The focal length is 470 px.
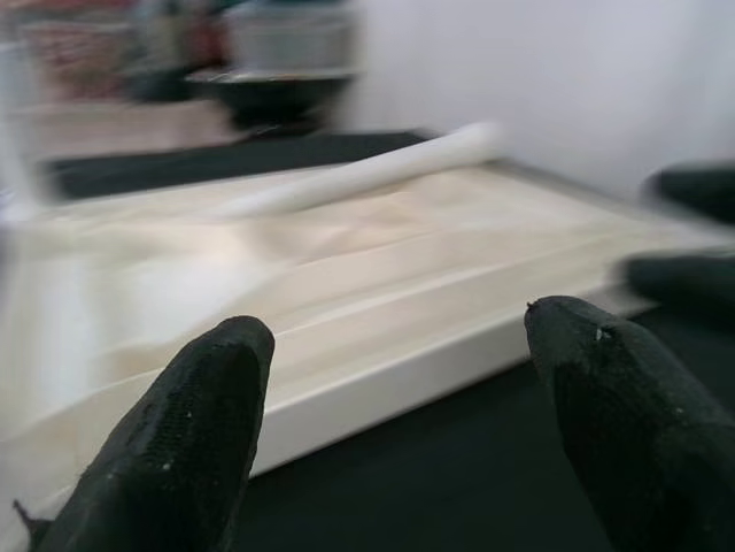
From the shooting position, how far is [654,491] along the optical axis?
0.201ft

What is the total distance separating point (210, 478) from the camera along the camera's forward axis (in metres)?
0.067

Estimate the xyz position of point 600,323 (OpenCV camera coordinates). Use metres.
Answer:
(0.038, 0.008, 0.079)

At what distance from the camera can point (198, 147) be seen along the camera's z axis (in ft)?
2.856

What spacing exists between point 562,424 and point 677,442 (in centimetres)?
2.5

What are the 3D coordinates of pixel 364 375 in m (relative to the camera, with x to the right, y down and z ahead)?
(-0.006, 0.048, 0.221)

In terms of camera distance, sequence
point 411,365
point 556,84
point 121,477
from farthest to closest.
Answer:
point 556,84
point 411,365
point 121,477

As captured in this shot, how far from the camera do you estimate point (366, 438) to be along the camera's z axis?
22.3cm

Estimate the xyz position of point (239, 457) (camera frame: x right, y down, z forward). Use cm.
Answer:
(-2.3, 3.1, 7.8)

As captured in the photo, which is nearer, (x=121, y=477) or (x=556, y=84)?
(x=121, y=477)

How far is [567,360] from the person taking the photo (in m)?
0.080

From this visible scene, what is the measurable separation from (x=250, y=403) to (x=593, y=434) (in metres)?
0.058

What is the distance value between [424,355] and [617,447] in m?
0.171

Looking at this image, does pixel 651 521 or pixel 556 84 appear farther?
pixel 556 84

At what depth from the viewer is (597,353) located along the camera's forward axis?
0.075 meters

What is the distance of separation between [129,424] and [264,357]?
3.3 cm

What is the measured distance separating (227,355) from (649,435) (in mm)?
64

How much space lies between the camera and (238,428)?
0.257 ft

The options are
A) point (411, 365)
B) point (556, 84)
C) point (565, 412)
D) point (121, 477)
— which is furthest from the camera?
point (556, 84)

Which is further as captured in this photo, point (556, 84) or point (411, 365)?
point (556, 84)

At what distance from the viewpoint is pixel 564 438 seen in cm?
8.4

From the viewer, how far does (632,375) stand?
2.67 inches

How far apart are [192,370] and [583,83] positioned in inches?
34.30
